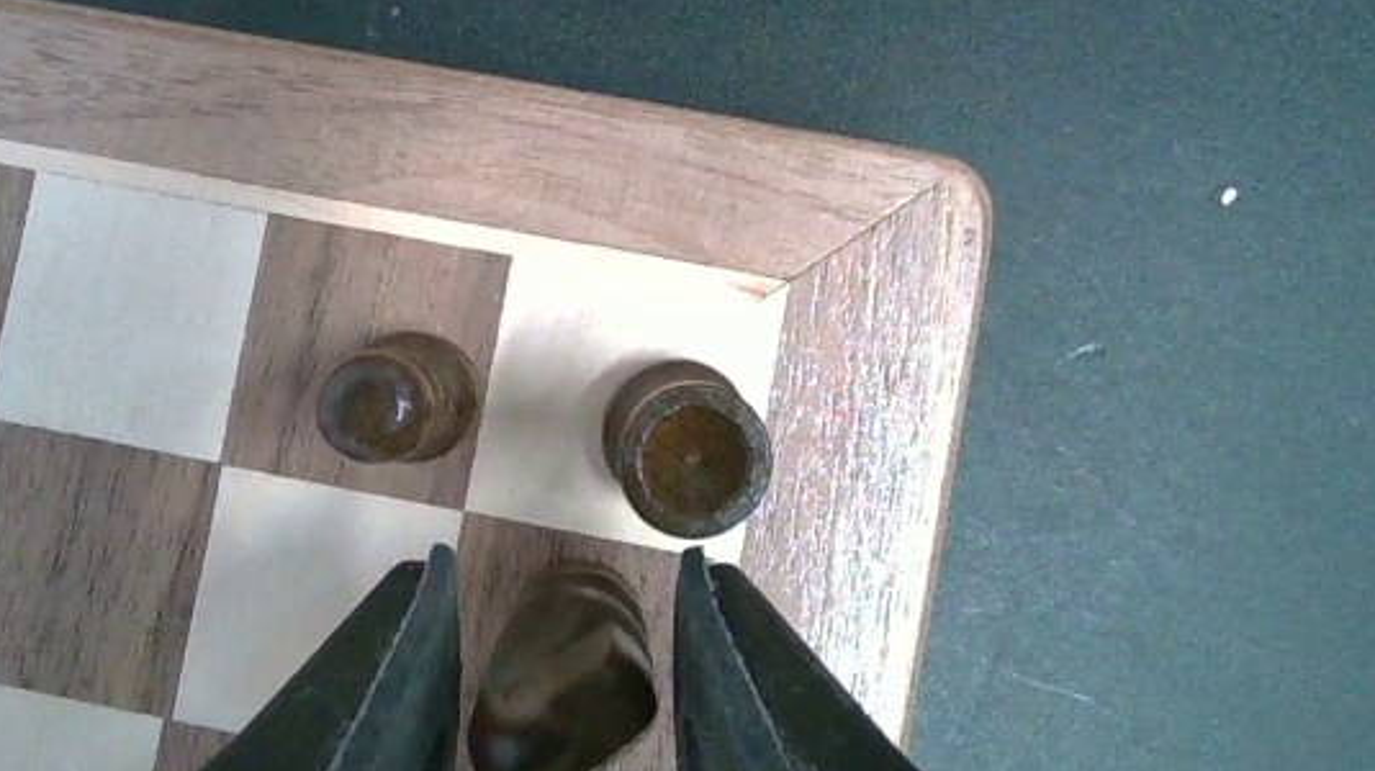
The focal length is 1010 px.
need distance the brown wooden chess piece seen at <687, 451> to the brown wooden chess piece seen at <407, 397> 0.026 m
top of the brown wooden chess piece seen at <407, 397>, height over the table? 0.051 m
